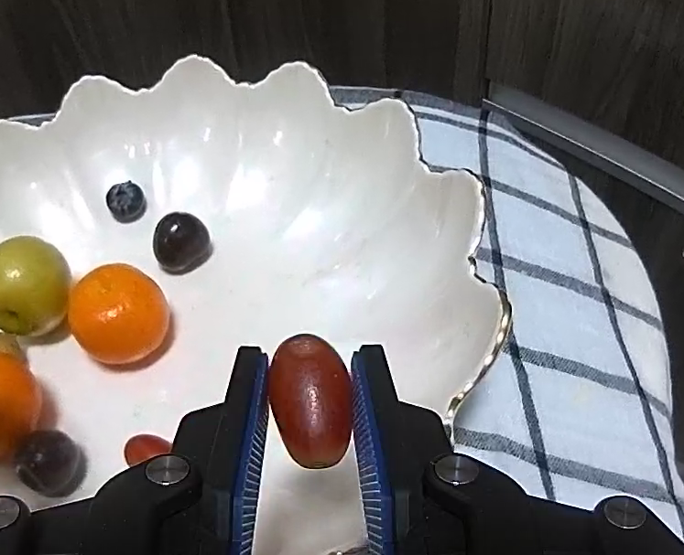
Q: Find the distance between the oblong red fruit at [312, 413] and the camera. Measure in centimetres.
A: Around 11.1 cm.
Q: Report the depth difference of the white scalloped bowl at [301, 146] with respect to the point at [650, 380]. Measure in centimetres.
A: The white scalloped bowl at [301, 146] is farther by 5.3 cm.
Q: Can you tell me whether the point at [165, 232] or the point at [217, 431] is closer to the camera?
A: Closer: the point at [217, 431]
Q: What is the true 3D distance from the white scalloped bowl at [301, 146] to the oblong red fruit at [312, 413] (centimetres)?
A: Around 19.6 cm, point to point.
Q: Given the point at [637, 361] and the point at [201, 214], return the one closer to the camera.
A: I'd say the point at [637, 361].
